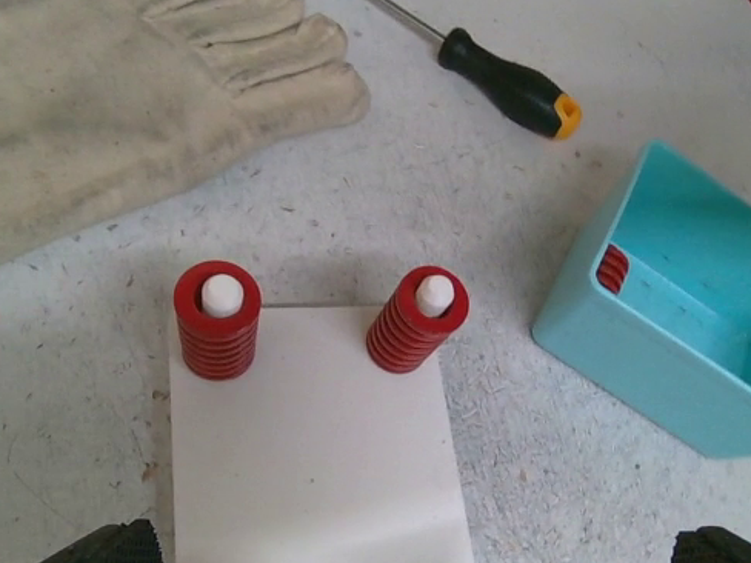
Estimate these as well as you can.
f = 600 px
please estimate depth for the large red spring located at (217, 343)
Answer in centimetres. Depth: 21.1 centimetres.
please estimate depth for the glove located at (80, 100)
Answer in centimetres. Depth: 27.2 centimetres.
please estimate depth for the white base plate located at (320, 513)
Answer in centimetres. Depth: 24.6 centimetres.
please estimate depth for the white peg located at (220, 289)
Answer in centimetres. Depth: 20.4 centimetres.
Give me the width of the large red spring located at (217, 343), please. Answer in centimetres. Just about 2.6 centimetres.
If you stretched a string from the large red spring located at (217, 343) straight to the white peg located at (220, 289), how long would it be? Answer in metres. About 0.020 metres, straight-line.
